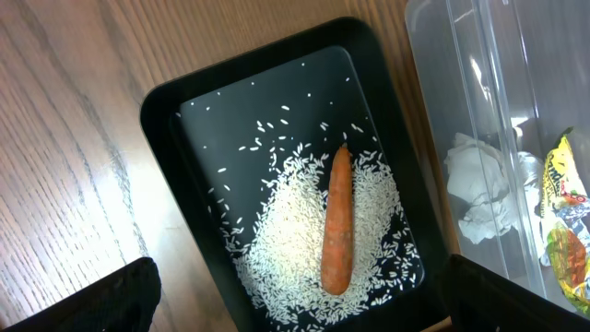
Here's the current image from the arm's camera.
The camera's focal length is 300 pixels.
### Which vertical direction in the frame gets the shallow black rectangular tray seen at (410, 313) over to the carrot?
up

### In terms of width, is the carrot larger than 4 cm? Yes or no?
no

